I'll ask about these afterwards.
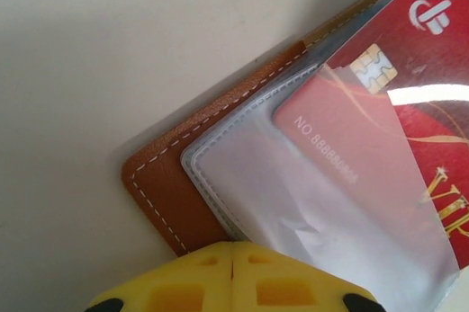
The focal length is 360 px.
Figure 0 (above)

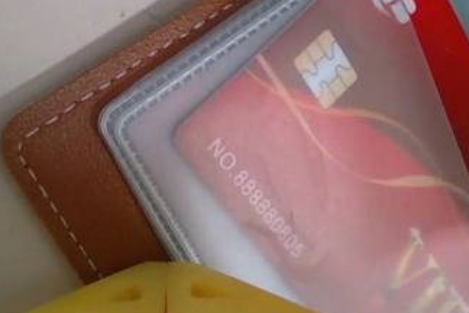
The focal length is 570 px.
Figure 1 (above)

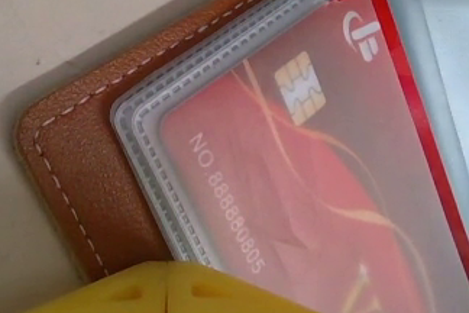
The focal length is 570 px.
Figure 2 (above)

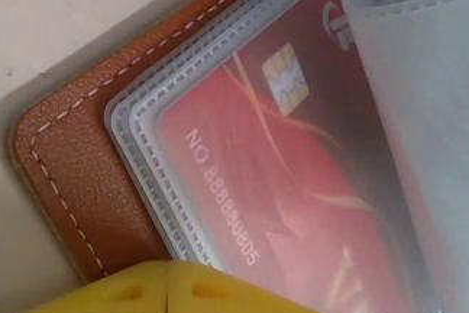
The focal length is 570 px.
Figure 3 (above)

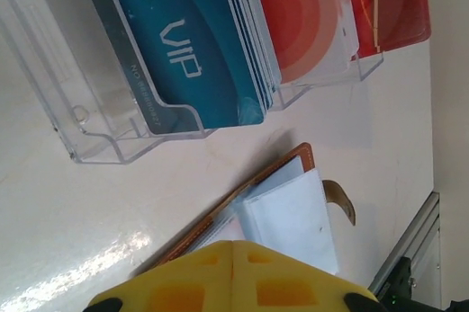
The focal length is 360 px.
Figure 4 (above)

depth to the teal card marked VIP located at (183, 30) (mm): 123
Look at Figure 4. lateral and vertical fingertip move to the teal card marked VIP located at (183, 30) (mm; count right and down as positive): (-17, -49)
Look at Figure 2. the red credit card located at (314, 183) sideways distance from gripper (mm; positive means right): 25
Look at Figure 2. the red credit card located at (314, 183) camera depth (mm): 97
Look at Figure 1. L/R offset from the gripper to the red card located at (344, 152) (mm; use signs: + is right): 30
